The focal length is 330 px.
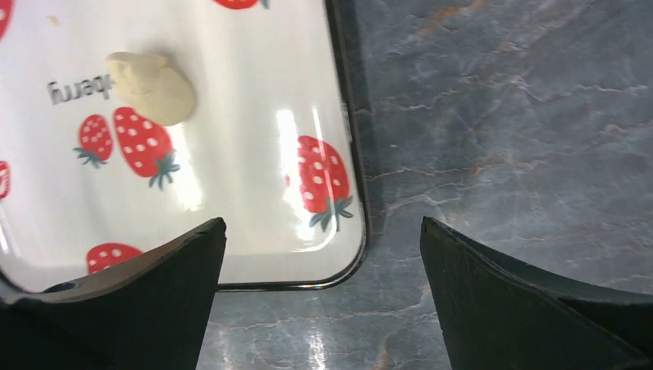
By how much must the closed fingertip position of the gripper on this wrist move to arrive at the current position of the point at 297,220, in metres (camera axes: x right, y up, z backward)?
(-0.017, -0.007, -0.079)

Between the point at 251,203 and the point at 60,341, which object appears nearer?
the point at 60,341

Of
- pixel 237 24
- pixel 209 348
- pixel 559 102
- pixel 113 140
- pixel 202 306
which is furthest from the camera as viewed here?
pixel 209 348

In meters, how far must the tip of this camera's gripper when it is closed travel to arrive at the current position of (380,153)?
0.08

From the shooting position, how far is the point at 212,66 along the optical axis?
0.707 feet

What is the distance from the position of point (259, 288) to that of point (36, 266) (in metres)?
0.23

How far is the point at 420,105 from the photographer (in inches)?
7.64

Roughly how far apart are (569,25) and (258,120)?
17.9cm

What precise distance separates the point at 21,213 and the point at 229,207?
0.21 meters

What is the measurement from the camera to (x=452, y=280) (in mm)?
111

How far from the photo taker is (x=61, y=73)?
246mm

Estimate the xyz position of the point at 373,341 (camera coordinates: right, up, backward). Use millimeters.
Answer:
(35, -114, -242)

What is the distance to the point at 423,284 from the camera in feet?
0.72

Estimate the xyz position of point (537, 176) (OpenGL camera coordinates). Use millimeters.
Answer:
(121, 5, -188)

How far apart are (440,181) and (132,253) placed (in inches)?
9.75

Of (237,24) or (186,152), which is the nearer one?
(237,24)

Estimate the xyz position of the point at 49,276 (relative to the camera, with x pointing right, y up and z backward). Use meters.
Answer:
(-0.255, -0.083, -0.306)

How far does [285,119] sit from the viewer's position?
212mm

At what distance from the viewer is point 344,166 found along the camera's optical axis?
7.97 inches

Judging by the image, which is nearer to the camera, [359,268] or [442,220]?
[442,220]

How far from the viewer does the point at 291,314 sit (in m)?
0.25

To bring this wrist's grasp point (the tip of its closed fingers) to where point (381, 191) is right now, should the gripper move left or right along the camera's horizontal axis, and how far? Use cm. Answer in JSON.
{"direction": "right", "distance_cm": 3.7}

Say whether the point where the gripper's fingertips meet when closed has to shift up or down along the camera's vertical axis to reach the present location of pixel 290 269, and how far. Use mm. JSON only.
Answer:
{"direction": "down", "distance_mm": 42}

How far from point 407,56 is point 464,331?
147mm

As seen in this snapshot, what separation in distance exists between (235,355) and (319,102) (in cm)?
22.1

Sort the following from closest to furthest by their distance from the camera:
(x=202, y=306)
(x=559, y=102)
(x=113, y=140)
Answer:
(x=202, y=306) < (x=559, y=102) < (x=113, y=140)

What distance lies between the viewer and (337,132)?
205 mm
